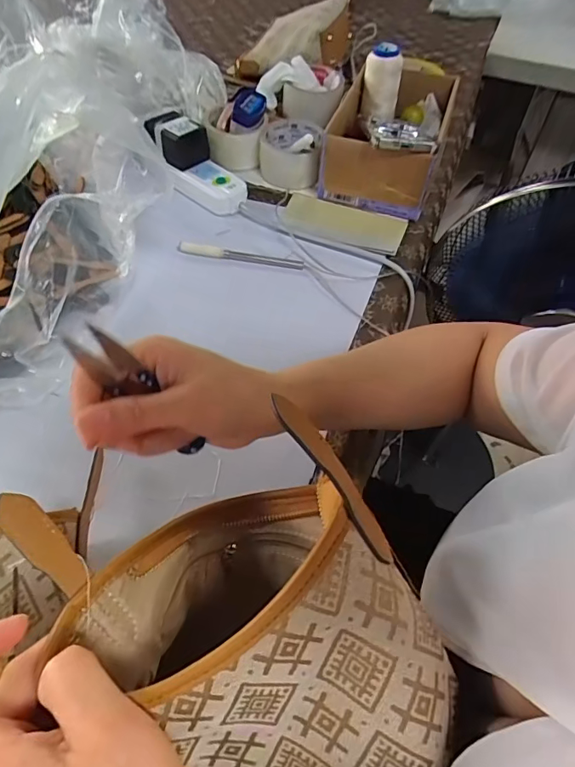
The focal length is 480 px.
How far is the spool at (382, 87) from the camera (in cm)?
67.3
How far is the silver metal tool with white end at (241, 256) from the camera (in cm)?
57.5
